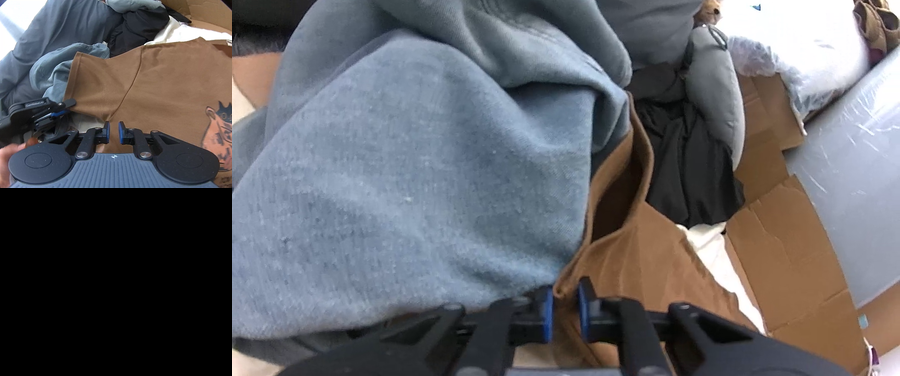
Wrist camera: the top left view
**Question:** Quick one: the spot at column 139, row 47 or the brown T-shirt @ column 167, row 80, which is farther out from the camera?
**Answer:** The spot at column 139, row 47

**Question:** What distance separates the spot at column 187, row 139 from the camera?
**Answer:** 121 millimeters

**Question:** depth from camera for the spot at column 206, row 78
**Answer:** 150 millimeters

**Question:** Is the spot at column 164, row 118 more remote from the camera than the spot at column 176, row 67?
**Answer:** No

**Question:** Tell me how far it is between the spot at column 176, row 67 and the spot at column 167, row 124.
**Answer:** 134 millimeters

**Question:** How far off is the spot at column 179, row 100 from whoever took this picture?
**Answer:** 161 millimeters

**Question:** Judging from the image, how far is the spot at column 164, row 118 from the brown T-shirt @ column 167, row 80?
**Answer:** 80 millimeters

